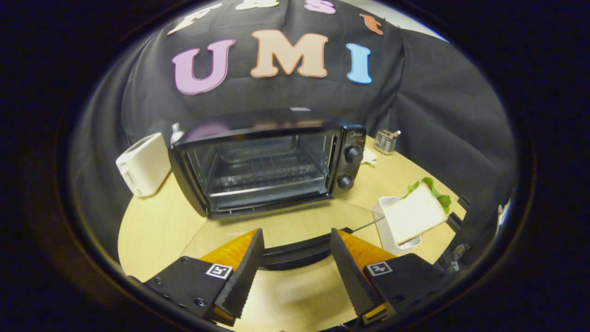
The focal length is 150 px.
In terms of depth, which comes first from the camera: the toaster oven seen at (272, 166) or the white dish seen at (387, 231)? white dish
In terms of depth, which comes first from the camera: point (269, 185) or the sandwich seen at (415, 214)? sandwich seen at (415, 214)
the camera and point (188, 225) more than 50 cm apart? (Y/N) N
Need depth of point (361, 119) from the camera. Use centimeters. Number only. 75.4
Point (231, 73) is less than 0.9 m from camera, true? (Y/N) Y
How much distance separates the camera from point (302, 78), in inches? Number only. 21.1
